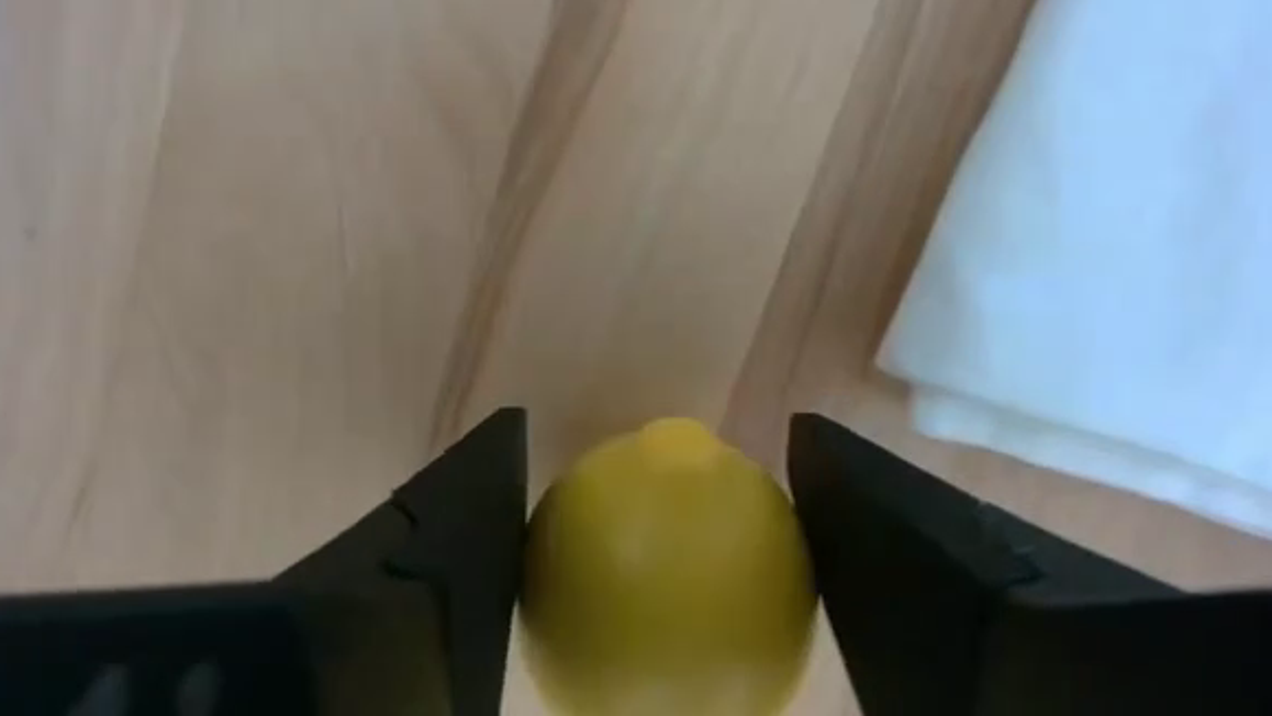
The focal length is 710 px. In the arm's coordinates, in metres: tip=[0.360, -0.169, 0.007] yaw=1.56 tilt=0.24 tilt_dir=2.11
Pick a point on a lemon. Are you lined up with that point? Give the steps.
Lemon: pixel (671, 583)
Where the gripper would land: (675, 451)
Offset right in the image ≈ -0.009 m
Offset up in the image ≈ -0.004 m
Image right, in the arm's axes = (cos(yaw), sin(yaw)) = (cos(1.56), sin(1.56)) = (0.011, 1.000)
Image up, in the arm's axes = (-sin(yaw), cos(yaw)) = (-1.000, 0.011)
Move = offset right × image right + offset up × image up = -0.009 × (0.011, 1.000) + (-0.004) × (-1.000, 0.011) = (0.004, -0.009) m
Target = tip + move = (0.360, -0.169) + (0.004, -0.009) = (0.364, -0.178) m
Distance to move = √(0.004² + (-0.009)²) = 0.010 m
Lined up (within 0.02 m)? 0.010 < 0.02, so yes
